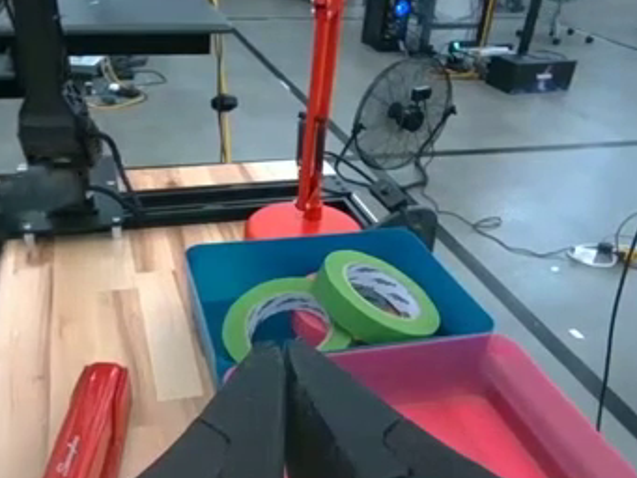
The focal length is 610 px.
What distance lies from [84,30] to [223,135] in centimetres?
45.6

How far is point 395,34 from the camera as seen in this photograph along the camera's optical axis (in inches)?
202.61

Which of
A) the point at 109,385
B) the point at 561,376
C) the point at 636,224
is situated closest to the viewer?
the point at 109,385

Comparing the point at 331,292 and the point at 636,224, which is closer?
the point at 331,292

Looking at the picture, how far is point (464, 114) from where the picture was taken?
404.0 cm

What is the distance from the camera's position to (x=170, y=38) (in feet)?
3.87

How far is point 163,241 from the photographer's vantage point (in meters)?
0.74

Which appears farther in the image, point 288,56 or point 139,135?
point 288,56

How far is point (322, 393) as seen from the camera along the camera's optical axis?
0.08 meters

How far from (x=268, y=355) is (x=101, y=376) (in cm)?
41.3

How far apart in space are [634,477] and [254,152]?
2.88 metres

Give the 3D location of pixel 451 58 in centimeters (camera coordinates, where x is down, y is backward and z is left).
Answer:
(-136.9, -486.8, -98.4)

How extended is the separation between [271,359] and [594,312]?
2391 millimetres

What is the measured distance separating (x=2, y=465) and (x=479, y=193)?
9.319 ft

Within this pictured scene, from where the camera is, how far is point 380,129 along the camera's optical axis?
2967 mm

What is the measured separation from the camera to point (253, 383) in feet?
0.27

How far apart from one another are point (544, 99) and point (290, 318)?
4249 millimetres

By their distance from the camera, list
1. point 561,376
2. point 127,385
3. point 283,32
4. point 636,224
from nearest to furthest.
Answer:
point 127,385
point 561,376
point 636,224
point 283,32

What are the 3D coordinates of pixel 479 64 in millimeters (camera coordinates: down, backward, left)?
(-1288, -4756, -1162)

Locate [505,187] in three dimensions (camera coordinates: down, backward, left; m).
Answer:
(-0.247, -3.132, -0.893)

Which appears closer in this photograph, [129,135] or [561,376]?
[561,376]

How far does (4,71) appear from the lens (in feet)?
3.59

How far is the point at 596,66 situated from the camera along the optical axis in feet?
17.49
